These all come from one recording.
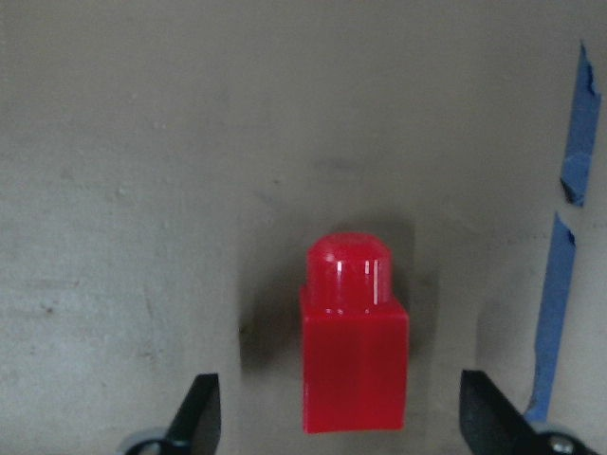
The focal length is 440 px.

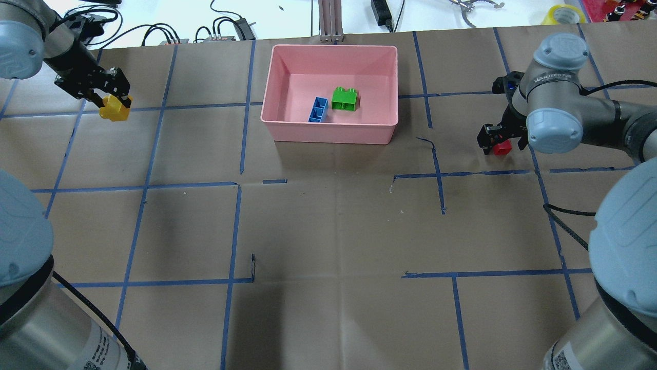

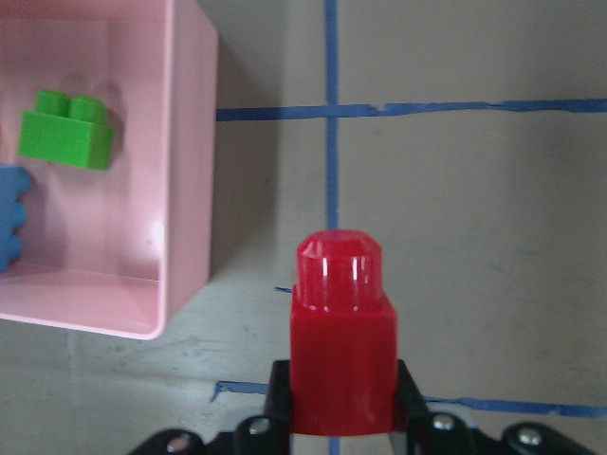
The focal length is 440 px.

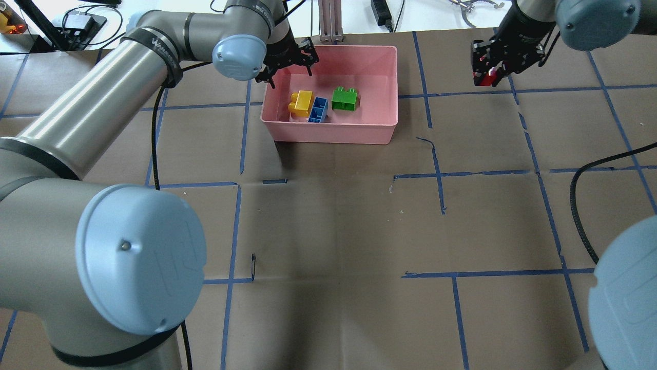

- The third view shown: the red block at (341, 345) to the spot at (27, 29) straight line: 41.7cm
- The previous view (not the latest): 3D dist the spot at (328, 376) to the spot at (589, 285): 29.7cm
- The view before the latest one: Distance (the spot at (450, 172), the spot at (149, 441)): 30.0cm
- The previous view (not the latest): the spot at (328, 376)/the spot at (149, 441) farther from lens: the spot at (328, 376)
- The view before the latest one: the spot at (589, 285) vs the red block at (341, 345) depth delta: 20.8cm
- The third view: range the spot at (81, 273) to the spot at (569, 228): 41.6cm
